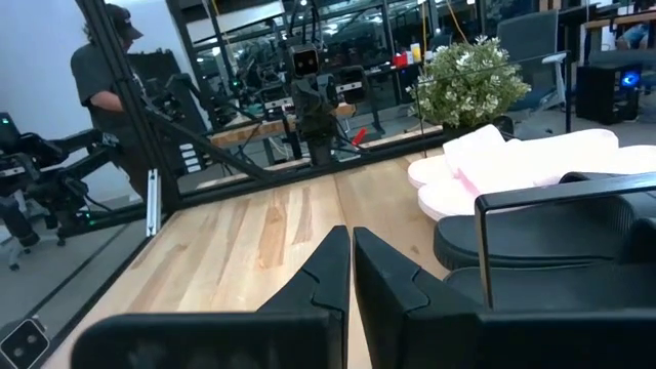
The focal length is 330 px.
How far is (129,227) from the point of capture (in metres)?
0.751

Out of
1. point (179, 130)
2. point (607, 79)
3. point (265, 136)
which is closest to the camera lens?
point (179, 130)

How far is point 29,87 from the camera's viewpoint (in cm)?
296.1

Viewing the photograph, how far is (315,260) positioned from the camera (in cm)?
7.9

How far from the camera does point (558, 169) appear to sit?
13.22 inches

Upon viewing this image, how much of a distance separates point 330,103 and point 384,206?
20.4 centimetres

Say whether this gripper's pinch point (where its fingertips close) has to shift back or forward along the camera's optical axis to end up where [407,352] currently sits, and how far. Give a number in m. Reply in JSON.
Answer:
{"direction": "back", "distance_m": 0.052}

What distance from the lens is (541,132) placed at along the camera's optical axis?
2987 mm

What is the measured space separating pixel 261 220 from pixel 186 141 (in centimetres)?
27.2

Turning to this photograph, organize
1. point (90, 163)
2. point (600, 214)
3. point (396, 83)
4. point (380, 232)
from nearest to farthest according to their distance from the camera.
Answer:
point (600, 214)
point (380, 232)
point (90, 163)
point (396, 83)

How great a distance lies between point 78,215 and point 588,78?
13.094 ft

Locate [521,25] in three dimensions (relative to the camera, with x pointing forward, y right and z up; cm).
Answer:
(287.4, 170.2, 136.4)

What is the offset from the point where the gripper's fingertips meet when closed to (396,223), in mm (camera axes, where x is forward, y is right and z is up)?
(375, 92, -42)

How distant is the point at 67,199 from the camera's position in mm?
759

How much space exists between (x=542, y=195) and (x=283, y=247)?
0.413 meters

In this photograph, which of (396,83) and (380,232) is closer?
(380,232)

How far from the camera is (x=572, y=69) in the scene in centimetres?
343.8

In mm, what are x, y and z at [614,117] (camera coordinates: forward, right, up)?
(2990, 2618, 584)

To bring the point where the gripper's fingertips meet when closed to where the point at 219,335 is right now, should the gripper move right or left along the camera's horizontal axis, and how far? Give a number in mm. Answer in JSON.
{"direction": "left", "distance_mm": 21}

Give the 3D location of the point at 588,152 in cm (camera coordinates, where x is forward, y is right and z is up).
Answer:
(36.2, 28.9, 3.3)

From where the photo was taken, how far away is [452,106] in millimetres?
547

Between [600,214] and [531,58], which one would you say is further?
[531,58]

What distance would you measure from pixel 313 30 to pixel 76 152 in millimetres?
621

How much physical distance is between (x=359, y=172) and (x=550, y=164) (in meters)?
0.416

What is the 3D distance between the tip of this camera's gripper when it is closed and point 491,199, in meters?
0.055

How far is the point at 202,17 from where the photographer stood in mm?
4904

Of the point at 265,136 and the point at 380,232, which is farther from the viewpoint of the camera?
the point at 265,136
